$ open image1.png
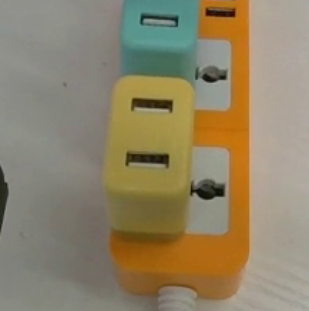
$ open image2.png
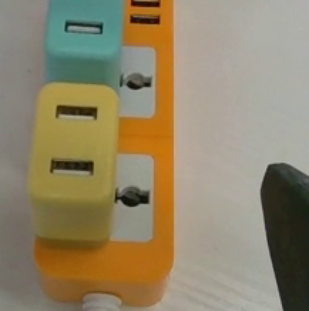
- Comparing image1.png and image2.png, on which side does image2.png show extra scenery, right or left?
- right
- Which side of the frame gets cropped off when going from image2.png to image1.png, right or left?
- right
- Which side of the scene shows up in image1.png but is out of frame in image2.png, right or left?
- left
